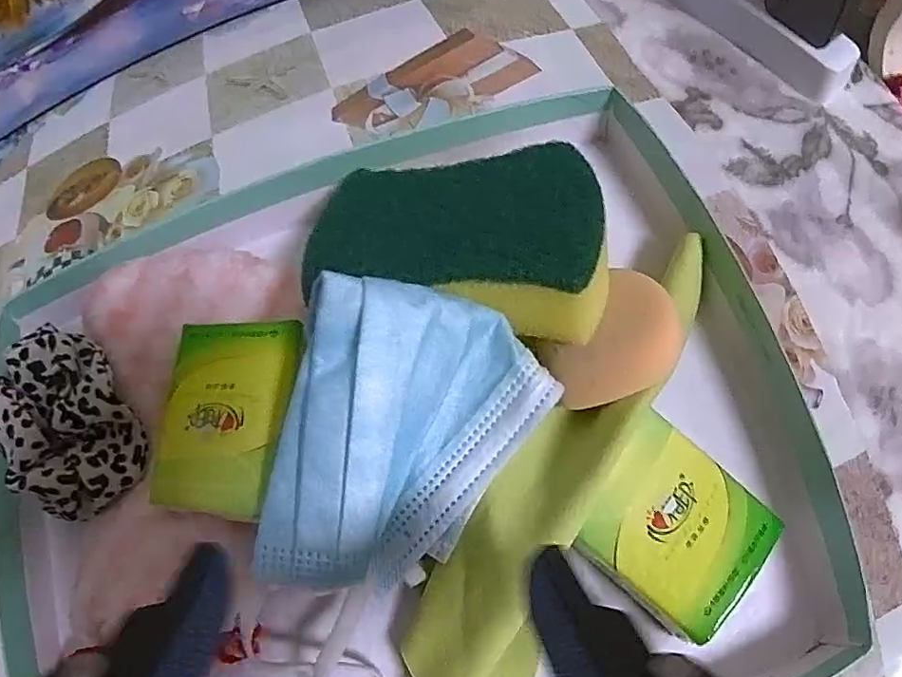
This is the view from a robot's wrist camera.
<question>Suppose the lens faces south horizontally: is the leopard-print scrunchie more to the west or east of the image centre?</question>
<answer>East.</answer>
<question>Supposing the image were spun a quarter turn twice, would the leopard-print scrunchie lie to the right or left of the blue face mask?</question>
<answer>Right.</answer>
